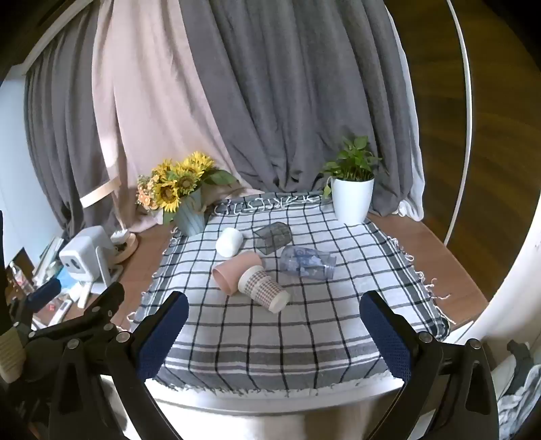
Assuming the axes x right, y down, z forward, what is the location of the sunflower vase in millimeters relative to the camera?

[-274, -52, 660]

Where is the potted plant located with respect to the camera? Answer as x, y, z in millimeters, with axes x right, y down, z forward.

[233, -101, 583]

